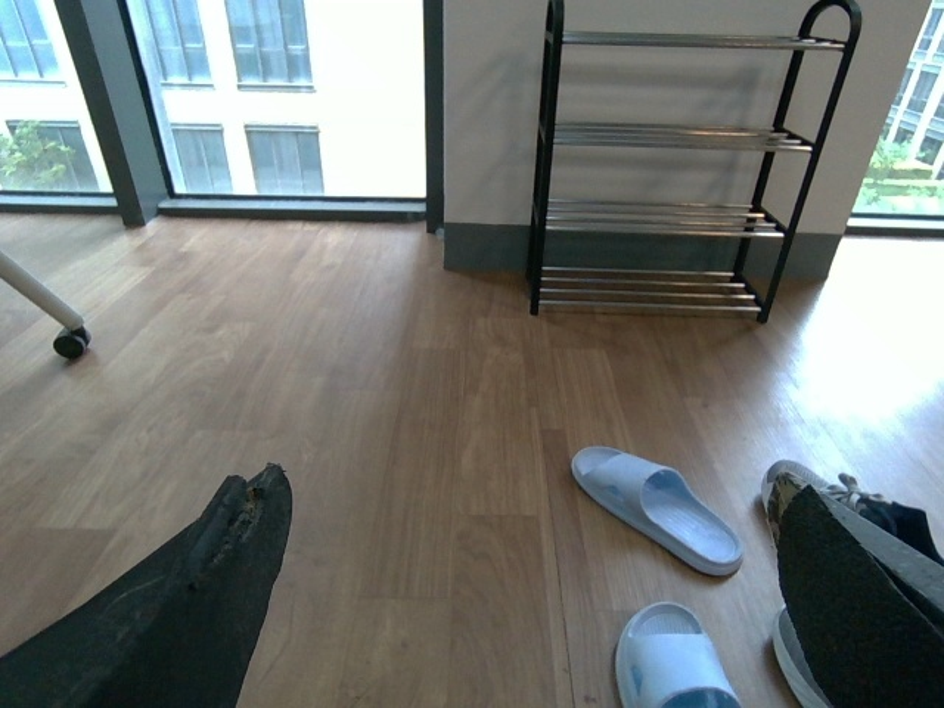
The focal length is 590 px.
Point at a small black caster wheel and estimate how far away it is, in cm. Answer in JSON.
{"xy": [70, 345], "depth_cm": 109.7}
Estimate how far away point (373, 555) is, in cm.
71.3
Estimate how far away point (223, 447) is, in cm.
87.4
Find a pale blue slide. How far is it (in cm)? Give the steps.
Position in the image: (643, 493)
Endpoints: (581, 450), (741, 557)
Span in the image = sqrt((741 - 581)**2 + (557 - 450)**2) = 192 px
True span ~ 23.8 cm
Distance = focal length * true span / span in the image = 590 * 23.8 / 192 = 73.1 cm
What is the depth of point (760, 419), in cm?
93.9
